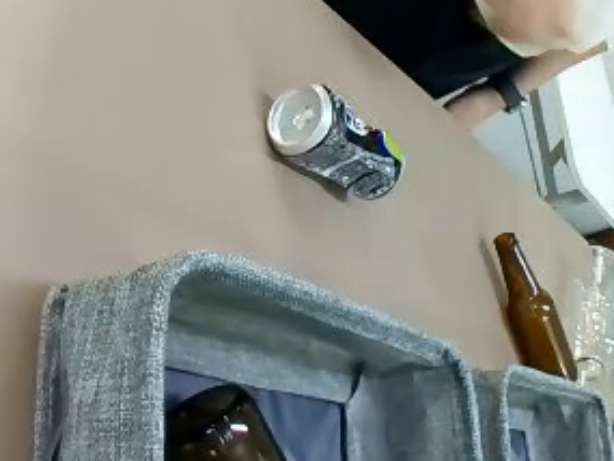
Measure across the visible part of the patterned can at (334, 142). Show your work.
Real span ≈ 5.2 cm
Edges: (310, 175), (356, 114)
Span in pixels = √((356 − 310)² + (175 − 114)²) = 76 px
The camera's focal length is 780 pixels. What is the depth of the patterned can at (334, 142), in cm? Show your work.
Depth = focal length × real span ÷ span in pixels = 780 × 5.2 ÷ 76 = 53.4 cm
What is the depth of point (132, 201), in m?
0.400
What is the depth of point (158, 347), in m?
0.280
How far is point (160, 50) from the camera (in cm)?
44.1
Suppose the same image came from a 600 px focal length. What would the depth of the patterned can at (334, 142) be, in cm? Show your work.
Depth = focal length × real span ÷ span in pixels = 600 × 5.2 ÷ 76 = 41.1 cm
